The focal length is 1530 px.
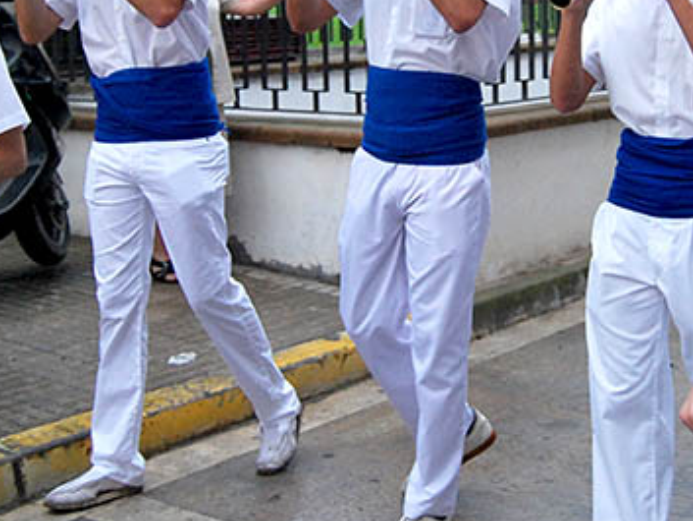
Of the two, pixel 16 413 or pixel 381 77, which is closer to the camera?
pixel 381 77

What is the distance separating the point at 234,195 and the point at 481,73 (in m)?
3.79

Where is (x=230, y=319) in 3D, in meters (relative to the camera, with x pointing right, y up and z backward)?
(-0.40, -0.20, -5.36)

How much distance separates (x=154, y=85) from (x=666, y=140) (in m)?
1.99

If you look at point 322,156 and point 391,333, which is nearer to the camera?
point 391,333

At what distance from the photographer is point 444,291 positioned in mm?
4723

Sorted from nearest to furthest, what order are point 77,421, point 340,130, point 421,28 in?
point 421,28 → point 77,421 → point 340,130

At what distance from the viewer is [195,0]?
5301mm

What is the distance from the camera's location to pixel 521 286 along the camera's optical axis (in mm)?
7954

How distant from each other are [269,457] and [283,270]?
2.74 meters

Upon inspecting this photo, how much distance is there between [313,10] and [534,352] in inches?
104

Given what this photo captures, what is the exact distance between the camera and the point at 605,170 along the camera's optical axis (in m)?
8.83

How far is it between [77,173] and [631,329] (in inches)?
233

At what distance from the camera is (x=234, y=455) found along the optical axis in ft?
19.3

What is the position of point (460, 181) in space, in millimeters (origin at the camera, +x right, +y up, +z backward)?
(354, 244, -4730)

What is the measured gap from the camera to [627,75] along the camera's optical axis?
13.5 feet

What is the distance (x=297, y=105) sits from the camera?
843 centimetres

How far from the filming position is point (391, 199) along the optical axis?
4769 millimetres

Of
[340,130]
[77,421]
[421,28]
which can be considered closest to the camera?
[421,28]

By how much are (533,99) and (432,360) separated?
4160 mm

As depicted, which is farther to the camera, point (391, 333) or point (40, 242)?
point (40, 242)

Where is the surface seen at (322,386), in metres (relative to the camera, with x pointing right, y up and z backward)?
(-0.10, -0.54, -6.69)

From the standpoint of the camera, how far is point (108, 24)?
533 centimetres
